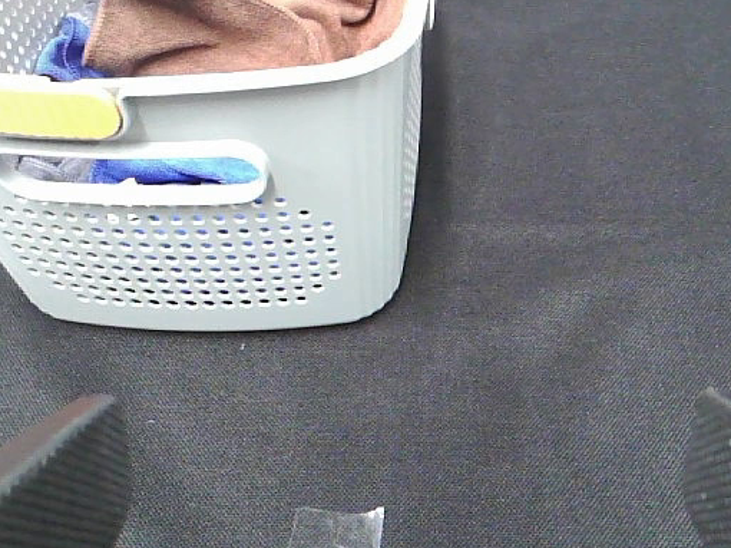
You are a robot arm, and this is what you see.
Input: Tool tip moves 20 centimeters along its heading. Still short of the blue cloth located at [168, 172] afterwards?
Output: Yes
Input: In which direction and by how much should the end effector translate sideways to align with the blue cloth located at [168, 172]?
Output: To line the gripper up with the blue cloth located at [168, 172], it needs to move 13.2 centimeters to the left.
